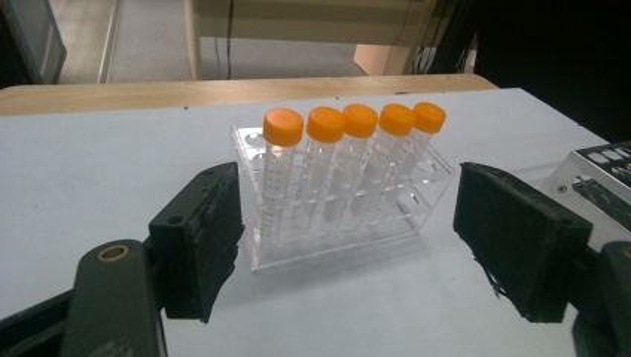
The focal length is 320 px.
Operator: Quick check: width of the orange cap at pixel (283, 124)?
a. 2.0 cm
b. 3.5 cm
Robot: a
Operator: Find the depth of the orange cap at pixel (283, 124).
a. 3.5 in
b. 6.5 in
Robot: b
